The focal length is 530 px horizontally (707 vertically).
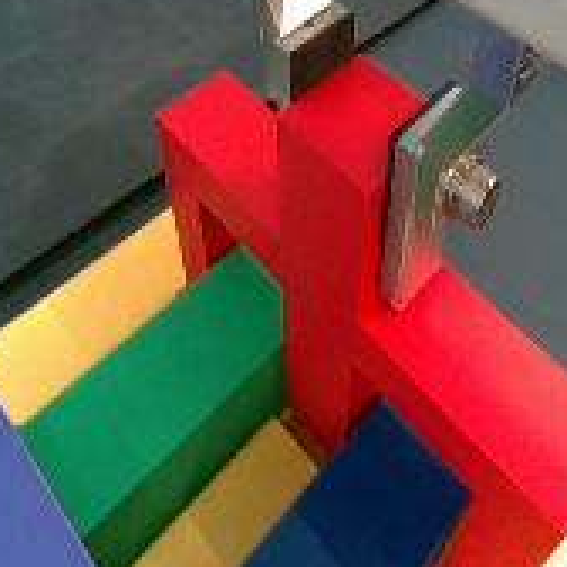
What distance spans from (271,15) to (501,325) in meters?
0.08

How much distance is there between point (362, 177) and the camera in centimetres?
11.9

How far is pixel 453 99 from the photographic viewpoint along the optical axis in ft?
0.36

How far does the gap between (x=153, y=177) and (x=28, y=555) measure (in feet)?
0.91

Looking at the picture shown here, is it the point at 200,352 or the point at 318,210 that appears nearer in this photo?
the point at 318,210

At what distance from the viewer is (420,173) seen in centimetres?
10.9

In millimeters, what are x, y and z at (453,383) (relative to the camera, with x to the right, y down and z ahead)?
(44, 19, 131)

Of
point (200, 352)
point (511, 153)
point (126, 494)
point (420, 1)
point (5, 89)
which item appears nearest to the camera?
point (126, 494)

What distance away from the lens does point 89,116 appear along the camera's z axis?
32.6 cm

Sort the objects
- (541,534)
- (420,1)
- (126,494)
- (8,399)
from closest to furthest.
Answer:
(541,534) → (126,494) → (8,399) → (420,1)

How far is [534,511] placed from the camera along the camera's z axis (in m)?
0.11

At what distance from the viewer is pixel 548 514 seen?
112mm

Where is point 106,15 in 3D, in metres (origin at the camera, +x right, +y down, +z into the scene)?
(-0.105, -0.120, 0.331)

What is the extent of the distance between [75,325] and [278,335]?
9.2 cm

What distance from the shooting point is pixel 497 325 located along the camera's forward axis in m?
0.14

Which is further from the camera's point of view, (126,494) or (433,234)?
(126,494)

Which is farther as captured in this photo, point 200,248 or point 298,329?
point 200,248

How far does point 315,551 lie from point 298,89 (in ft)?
0.31

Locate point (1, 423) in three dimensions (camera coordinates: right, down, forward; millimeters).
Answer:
(-78, 29, 150)

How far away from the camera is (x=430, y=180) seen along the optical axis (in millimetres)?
113

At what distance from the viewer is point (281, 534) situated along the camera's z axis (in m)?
0.15

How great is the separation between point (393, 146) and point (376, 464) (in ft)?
0.26

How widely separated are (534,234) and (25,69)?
1.026 feet
